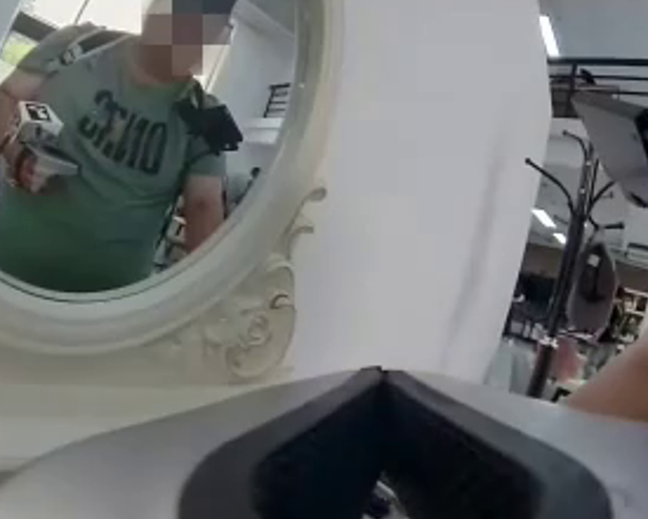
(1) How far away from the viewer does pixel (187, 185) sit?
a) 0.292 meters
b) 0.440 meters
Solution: b)
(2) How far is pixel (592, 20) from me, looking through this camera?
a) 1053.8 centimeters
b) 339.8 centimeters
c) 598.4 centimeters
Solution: b)
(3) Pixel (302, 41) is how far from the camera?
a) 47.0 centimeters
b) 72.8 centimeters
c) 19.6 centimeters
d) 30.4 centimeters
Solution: a)
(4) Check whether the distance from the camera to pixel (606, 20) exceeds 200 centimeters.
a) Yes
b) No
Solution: a)
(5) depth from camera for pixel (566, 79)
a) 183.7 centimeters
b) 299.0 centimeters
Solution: b)
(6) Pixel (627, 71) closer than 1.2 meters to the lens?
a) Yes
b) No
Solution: b)
